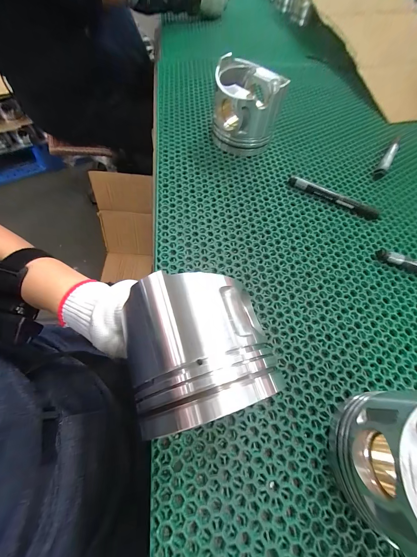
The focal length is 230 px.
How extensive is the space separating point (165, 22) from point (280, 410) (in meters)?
0.88

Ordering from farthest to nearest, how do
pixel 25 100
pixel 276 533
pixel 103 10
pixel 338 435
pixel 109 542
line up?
pixel 25 100
pixel 103 10
pixel 109 542
pixel 338 435
pixel 276 533

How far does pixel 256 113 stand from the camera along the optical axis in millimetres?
334

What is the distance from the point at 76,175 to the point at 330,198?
1.17 m

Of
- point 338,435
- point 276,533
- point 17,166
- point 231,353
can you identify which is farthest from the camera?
point 17,166

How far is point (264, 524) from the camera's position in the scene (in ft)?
0.63

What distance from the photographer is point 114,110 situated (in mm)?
885

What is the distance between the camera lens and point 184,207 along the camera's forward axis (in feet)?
1.10

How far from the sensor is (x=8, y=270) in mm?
232

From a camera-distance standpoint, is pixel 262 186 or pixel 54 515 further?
pixel 262 186

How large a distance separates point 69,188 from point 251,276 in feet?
3.93

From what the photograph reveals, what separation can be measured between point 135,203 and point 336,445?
35.50 inches

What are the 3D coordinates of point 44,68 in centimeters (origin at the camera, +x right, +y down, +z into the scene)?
(-56.0, -71.5, 78.2)

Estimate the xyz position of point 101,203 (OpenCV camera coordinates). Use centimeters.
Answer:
(-42.1, -29.4, 90.0)

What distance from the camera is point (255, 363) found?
145mm

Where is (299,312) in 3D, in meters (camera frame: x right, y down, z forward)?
(0.110, 0.041, 0.277)

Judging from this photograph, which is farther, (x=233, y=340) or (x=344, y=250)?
(x=344, y=250)

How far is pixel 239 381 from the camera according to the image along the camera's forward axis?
13.6cm

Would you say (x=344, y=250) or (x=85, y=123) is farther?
(x=85, y=123)

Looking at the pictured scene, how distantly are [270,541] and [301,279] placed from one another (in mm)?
250

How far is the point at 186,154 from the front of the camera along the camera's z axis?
0.39m

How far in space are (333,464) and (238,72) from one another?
51.9cm

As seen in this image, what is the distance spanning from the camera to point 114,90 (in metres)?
0.79
